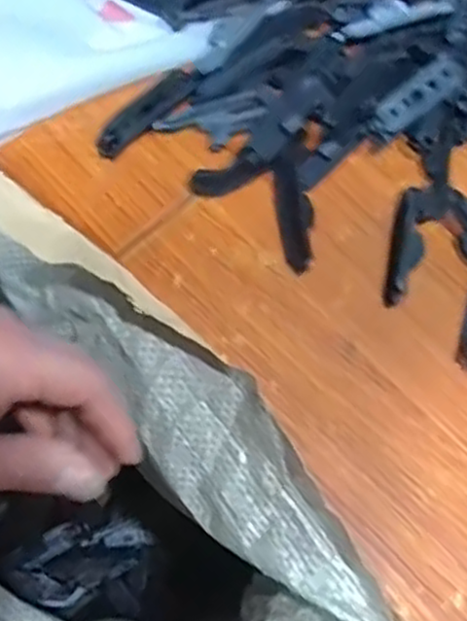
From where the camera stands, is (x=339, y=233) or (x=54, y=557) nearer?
(x=339, y=233)

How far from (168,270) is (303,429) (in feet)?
0.361

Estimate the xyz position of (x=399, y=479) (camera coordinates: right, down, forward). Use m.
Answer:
(0.084, 0.086, 0.388)

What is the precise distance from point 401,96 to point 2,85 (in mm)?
230

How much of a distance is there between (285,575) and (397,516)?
65 millimetres

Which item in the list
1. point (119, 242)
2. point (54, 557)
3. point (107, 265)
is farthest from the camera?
point (54, 557)

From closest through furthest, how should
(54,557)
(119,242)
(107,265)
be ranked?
(107,265)
(119,242)
(54,557)

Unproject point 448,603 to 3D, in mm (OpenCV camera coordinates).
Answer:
(102, 139, 365)

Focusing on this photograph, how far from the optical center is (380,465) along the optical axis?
38.9 centimetres

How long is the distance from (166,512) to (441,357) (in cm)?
28.1

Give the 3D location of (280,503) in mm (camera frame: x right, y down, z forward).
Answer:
(23, 95, 370)

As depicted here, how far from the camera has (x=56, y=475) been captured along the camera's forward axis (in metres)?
0.300

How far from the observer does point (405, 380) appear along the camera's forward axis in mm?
405

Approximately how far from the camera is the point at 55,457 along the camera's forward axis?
0.301 metres

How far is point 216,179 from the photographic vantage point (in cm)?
42.1

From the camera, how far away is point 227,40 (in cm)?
45.0

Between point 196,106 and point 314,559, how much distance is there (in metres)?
0.259

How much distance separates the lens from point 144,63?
45.0 centimetres

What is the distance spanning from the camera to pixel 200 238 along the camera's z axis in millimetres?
417

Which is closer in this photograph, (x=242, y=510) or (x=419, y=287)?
(x=242, y=510)

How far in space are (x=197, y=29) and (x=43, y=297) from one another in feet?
0.626

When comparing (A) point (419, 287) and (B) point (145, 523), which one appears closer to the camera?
(A) point (419, 287)

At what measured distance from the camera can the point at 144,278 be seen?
39.9 centimetres
